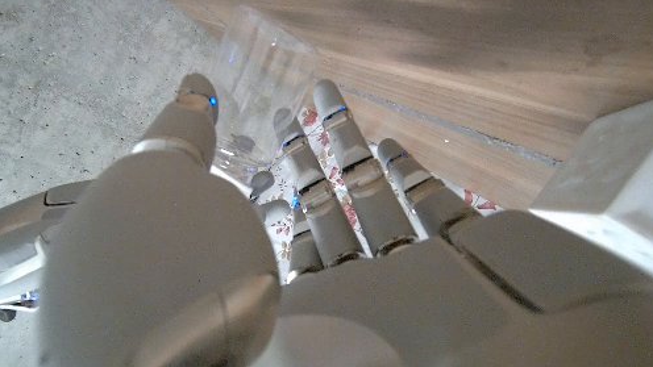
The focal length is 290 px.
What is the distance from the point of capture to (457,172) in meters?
0.460

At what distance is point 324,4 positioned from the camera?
0.220 metres

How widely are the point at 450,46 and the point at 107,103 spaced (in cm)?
69.0

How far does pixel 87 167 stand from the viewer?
1.998 feet

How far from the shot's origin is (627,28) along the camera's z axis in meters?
0.117

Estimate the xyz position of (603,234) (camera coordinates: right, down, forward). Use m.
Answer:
(0.107, 0.019, 0.132)

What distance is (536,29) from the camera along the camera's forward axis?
0.453 feet

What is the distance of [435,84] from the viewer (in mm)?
239

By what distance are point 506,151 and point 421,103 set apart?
80mm

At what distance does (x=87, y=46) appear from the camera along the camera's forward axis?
0.528m

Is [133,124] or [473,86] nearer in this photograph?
[473,86]

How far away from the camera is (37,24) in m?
0.472

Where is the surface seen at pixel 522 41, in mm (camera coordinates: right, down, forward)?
(87, -59, 149)

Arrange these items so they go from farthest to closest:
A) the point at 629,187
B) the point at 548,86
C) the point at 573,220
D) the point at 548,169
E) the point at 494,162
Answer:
the point at 494,162 > the point at 548,169 > the point at 548,86 > the point at 573,220 > the point at 629,187

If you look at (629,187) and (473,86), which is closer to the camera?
(629,187)

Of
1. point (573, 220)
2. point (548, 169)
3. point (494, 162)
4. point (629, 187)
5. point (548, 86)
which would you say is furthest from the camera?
point (494, 162)

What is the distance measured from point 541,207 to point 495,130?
10.7 centimetres

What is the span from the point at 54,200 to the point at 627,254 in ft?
1.038

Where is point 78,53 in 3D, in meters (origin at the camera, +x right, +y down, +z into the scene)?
(-0.493, -0.238, 0.523)

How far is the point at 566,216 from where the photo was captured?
142mm

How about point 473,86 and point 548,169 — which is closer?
point 473,86

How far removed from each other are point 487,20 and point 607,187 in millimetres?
80

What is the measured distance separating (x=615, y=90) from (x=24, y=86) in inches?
31.25
